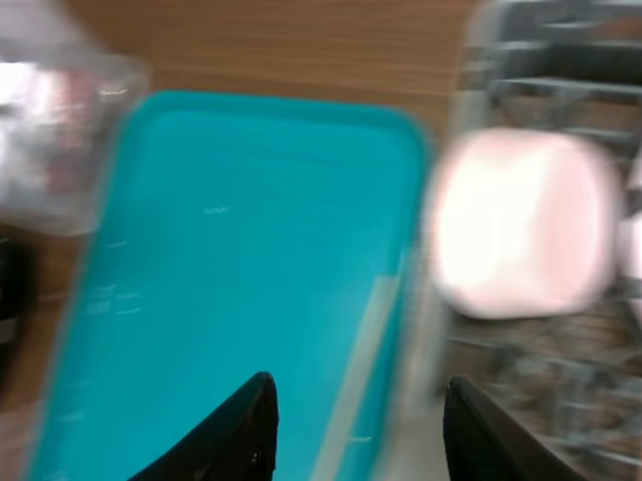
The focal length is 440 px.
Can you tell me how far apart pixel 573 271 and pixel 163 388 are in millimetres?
334

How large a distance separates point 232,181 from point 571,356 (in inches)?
12.07

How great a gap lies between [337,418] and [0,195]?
0.392 meters

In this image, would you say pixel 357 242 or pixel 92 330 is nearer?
pixel 357 242

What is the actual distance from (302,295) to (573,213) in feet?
0.696

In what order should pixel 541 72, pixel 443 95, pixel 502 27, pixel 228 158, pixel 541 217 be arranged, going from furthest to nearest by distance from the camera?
pixel 228 158
pixel 443 95
pixel 541 72
pixel 502 27
pixel 541 217

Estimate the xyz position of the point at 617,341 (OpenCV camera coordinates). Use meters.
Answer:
(0.202, 0.069, 0.278)

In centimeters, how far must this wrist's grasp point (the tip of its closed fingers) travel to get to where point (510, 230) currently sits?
14.9

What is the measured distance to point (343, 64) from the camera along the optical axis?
0.386 meters

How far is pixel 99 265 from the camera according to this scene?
0.428 metres

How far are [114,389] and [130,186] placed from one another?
0.614 feet

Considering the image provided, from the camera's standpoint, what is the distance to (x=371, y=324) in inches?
13.30

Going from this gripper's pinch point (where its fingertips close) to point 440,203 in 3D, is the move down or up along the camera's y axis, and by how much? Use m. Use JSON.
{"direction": "up", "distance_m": 0.054}

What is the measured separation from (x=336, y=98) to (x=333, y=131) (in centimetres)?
3.3

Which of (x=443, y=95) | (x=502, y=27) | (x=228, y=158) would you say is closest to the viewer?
(x=502, y=27)

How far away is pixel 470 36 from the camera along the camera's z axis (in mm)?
353

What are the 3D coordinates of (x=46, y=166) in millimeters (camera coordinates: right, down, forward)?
(-262, -71, 437)

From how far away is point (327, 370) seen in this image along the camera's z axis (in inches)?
13.48

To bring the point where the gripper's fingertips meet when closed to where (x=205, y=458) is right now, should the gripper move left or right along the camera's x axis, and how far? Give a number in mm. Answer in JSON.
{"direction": "left", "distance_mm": 24}

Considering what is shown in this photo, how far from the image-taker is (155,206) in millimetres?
420

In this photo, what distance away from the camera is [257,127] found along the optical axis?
39.8 cm

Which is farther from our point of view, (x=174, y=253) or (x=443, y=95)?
(x=174, y=253)

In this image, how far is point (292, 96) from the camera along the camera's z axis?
395 mm

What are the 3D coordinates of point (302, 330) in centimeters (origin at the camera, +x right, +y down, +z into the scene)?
(-1.4, 7.3, 35.4)

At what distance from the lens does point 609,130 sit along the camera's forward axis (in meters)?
0.297

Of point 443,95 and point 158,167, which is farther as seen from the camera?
point 158,167

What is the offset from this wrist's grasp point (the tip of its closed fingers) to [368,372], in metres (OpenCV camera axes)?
(0.029, 0.067, 0.237)
